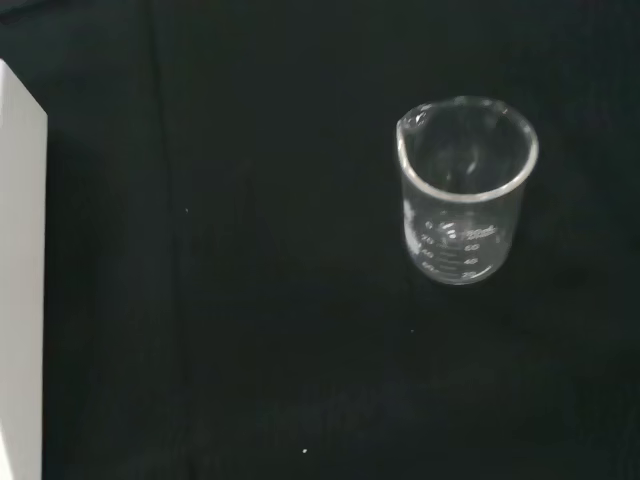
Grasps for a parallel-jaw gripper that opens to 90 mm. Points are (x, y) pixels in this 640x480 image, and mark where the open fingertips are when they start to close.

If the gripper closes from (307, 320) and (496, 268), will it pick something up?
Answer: No

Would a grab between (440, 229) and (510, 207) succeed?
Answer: No

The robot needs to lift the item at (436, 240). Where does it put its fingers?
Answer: [[371, 180], [554, 195]]

